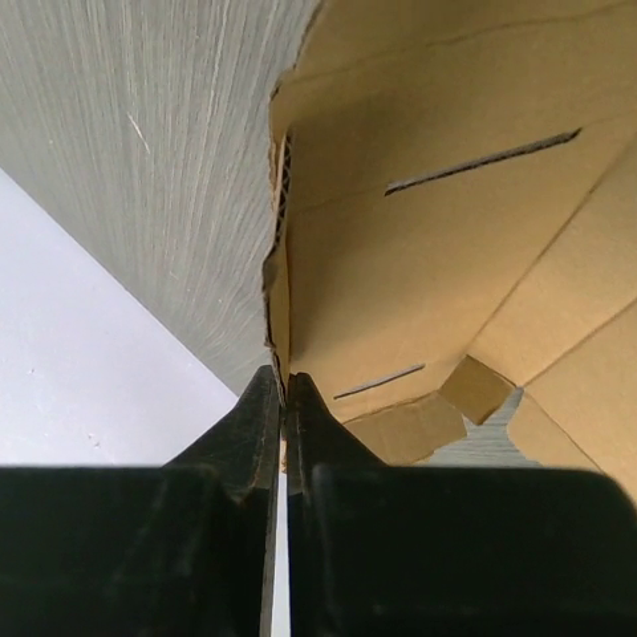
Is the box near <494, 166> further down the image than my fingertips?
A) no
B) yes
A
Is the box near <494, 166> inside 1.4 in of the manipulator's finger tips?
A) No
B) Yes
A
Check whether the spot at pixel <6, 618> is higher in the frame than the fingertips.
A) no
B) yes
A
